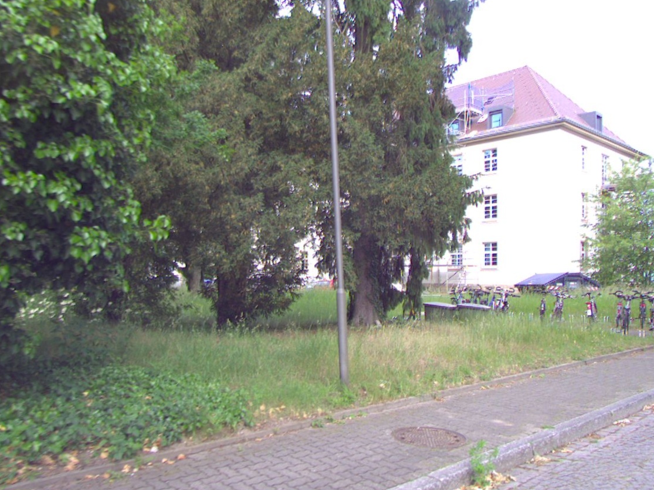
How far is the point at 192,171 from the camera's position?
9.49 metres

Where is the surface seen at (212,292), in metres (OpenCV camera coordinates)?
(-2.74, 1.10, 13.70)

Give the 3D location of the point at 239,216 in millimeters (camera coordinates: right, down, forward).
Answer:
(-1511, -468, 9872)

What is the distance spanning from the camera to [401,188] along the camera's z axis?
11.6 m

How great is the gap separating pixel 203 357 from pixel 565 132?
40.8 m

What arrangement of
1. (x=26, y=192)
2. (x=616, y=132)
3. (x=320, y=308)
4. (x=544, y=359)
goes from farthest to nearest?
(x=616, y=132), (x=320, y=308), (x=544, y=359), (x=26, y=192)

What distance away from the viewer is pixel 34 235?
4.28m

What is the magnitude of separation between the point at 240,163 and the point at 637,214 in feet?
114

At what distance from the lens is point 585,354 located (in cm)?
1098

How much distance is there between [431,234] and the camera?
518 inches

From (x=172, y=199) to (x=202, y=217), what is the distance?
2.32 meters

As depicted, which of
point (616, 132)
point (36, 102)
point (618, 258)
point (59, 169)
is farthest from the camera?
point (616, 132)

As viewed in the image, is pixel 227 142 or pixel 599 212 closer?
pixel 227 142

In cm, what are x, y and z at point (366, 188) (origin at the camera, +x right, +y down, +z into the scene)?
(76, -106, 1161)

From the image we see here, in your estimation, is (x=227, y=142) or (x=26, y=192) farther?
(x=227, y=142)

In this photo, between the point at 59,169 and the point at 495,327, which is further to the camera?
the point at 495,327

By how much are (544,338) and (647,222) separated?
3337 cm

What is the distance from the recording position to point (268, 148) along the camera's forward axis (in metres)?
12.2

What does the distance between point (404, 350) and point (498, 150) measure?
39.3m

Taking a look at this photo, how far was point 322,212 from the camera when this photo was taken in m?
11.2

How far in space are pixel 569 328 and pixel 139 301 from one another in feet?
34.2

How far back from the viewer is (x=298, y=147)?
38.3ft

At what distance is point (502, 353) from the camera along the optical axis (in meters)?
9.99
